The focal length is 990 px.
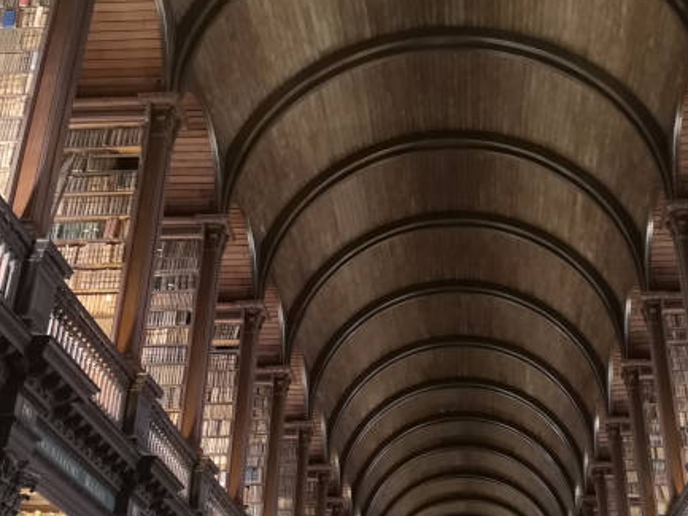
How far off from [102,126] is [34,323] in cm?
478

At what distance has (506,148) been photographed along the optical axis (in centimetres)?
1703

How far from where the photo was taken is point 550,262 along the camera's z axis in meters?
20.1

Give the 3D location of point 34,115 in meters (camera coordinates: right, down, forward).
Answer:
(-2.58, -1.18, 8.48)

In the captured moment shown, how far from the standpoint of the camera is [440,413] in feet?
94.5

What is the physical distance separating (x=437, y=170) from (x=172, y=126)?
306 inches

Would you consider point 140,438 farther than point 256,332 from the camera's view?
No

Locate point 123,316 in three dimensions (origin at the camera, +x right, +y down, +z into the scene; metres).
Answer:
(-2.26, 0.61, 10.22)

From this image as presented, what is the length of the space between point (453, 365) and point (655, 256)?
11217mm

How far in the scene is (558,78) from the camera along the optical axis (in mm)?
15298

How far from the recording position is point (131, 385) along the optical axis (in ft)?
32.8

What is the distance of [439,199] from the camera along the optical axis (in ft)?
63.7

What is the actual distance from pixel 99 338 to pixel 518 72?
8998 mm

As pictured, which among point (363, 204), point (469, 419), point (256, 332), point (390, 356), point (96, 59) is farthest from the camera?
point (469, 419)

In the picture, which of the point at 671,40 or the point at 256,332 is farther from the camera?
the point at 256,332

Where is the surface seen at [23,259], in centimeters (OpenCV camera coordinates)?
(-248, 2, 779)

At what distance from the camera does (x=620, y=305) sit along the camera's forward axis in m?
18.3

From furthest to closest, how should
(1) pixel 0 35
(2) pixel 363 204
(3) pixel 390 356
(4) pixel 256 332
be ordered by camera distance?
(3) pixel 390 356
(2) pixel 363 204
(4) pixel 256 332
(1) pixel 0 35

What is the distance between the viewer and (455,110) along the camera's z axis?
1682cm

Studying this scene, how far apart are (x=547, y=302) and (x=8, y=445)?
15.8 meters

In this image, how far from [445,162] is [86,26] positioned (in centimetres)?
1002

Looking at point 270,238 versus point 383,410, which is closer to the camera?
point 270,238

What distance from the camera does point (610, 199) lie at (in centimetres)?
1650
